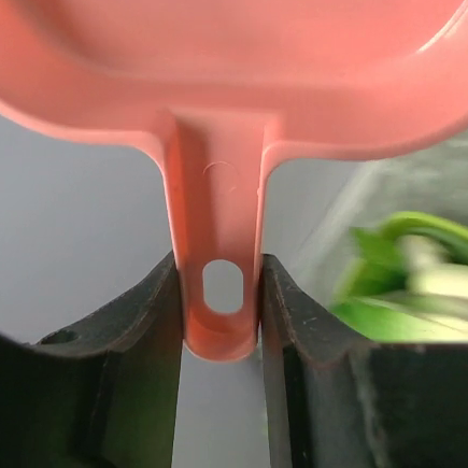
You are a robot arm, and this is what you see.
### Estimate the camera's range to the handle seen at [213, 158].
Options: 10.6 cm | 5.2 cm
10.6 cm

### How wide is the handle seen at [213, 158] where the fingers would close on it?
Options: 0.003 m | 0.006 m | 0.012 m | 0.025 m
0.025 m

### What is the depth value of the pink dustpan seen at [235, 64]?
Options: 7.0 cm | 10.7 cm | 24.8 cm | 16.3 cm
10.7 cm

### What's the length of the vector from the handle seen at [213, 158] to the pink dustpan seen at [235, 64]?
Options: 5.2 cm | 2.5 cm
2.5 cm

